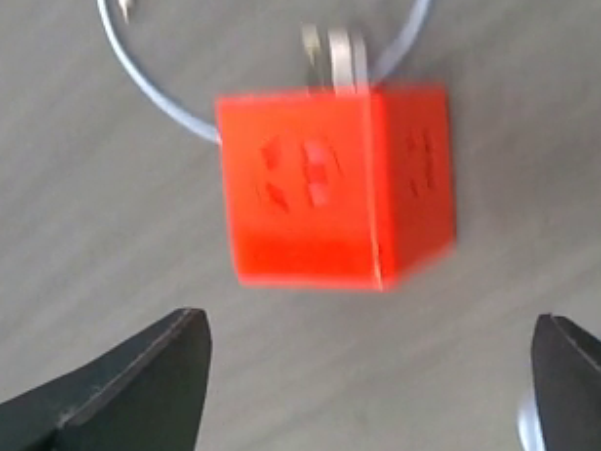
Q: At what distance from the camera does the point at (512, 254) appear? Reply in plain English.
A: Measured from the camera, the point at (512, 254) is 26.4 cm away.
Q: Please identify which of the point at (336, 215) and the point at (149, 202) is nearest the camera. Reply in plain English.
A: Between the point at (336, 215) and the point at (149, 202), the lens is nearest to the point at (336, 215).
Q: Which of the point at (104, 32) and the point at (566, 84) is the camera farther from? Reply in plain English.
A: Of the pair the point at (104, 32) and the point at (566, 84), the one farther out is the point at (104, 32).
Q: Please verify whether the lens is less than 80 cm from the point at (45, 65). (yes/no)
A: yes
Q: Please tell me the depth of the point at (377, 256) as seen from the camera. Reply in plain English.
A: The range from the camera to the point at (377, 256) is 22.7 cm.
